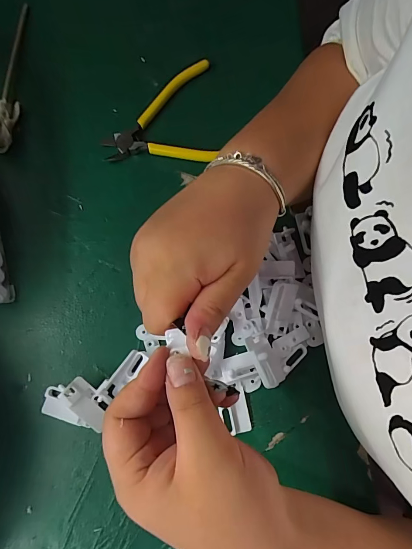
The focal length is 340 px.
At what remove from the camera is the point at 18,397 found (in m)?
0.298

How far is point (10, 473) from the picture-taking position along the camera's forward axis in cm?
28.1

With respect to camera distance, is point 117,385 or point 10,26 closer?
point 117,385

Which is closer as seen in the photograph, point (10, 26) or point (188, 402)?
point (188, 402)

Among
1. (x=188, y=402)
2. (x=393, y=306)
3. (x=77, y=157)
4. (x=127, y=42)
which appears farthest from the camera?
(x=127, y=42)

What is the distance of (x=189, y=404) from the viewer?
0.535 ft

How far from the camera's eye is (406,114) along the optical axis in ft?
0.593

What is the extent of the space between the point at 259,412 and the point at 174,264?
175 mm

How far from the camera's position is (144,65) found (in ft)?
1.304

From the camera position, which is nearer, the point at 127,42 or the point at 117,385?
the point at 117,385

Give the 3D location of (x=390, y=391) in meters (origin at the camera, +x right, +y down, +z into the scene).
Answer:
(0.102, 0.065, 0.179)

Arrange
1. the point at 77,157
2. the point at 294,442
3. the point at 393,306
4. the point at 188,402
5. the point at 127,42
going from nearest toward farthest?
the point at 188,402 → the point at 393,306 → the point at 294,442 → the point at 77,157 → the point at 127,42

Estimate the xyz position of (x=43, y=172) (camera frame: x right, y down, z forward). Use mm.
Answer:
(-164, -100, 365)

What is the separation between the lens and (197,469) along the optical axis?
149 mm

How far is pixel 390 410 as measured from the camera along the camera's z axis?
0.178 meters

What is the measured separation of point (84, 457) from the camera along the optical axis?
281mm

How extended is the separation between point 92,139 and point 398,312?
32.6 cm

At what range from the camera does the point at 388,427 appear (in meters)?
0.179

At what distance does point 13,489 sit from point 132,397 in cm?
20.5

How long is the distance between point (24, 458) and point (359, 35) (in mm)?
437

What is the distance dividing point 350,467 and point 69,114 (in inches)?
17.11

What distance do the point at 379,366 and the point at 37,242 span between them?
0.318 metres

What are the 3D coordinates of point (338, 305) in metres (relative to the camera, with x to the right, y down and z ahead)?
(0.087, 0.022, 0.220)
